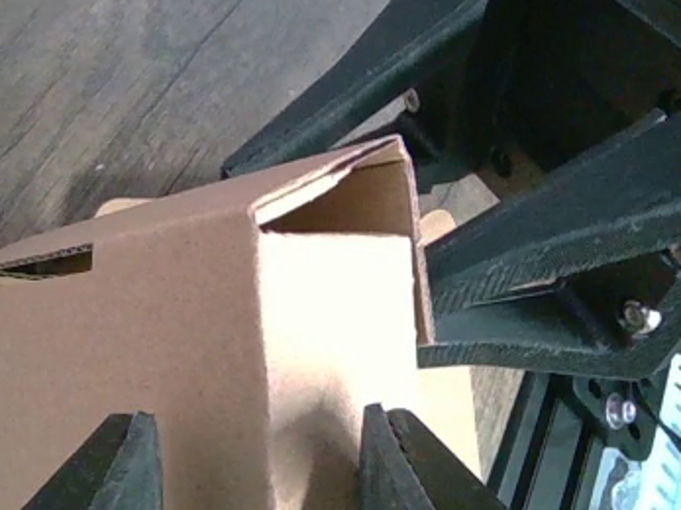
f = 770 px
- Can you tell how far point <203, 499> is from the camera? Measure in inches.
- 3.8 inches
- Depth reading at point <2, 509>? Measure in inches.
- 5.7 inches
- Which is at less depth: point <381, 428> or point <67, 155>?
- Point <381, 428>
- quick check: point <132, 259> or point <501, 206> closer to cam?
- Point <132, 259>
